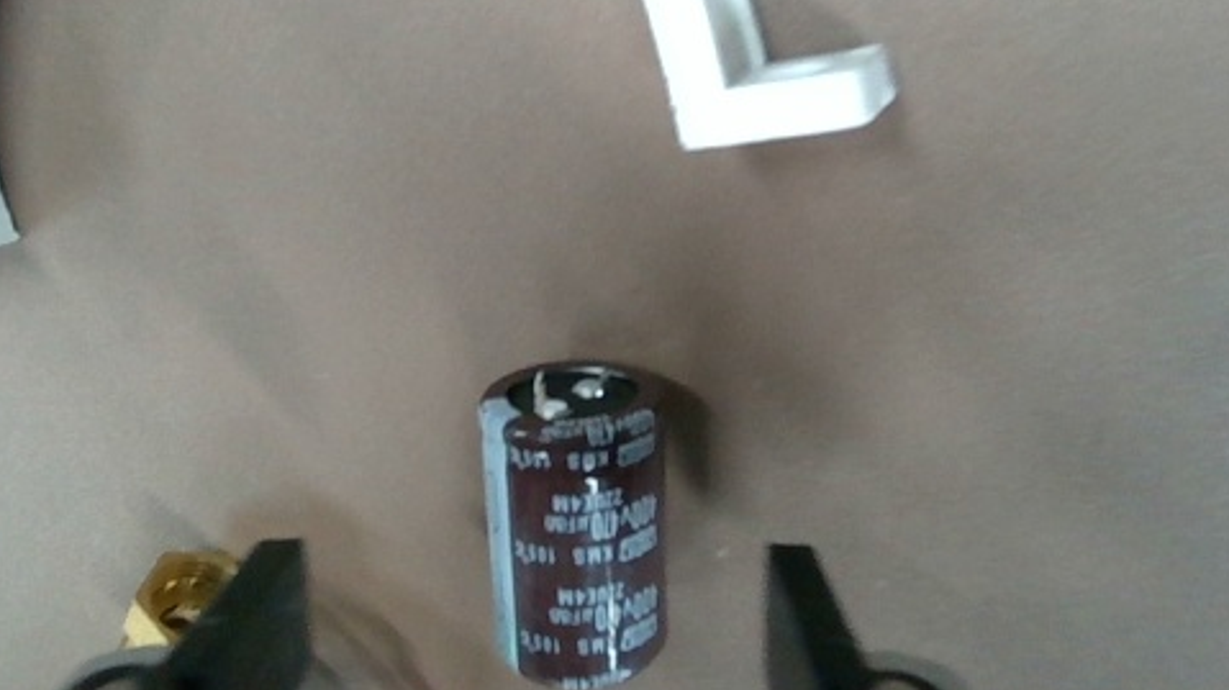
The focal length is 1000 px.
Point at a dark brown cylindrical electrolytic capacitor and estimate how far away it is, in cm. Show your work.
Position in the image: (573, 427)
Opposite edges: (573, 362), (573, 688)
Span in pixels = 688 − 362 = 326 px
True span ≈ 5.2 cm
Depth = focal length × true span / span in pixels = 1000 × 5.2 / 326 = 16.0 cm
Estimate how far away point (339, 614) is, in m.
0.21
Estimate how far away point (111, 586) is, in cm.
22.5
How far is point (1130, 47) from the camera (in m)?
0.14
